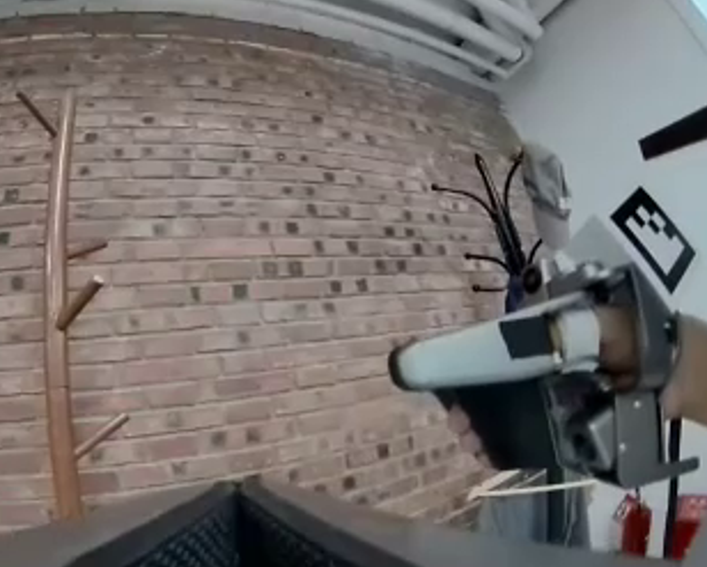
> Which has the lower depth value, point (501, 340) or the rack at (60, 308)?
point (501, 340)
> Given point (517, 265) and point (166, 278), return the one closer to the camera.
point (166, 278)
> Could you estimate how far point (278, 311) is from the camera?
33.8 inches
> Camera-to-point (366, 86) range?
53.4 inches
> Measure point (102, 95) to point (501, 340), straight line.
44.7 inches
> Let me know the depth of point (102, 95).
30.2 inches
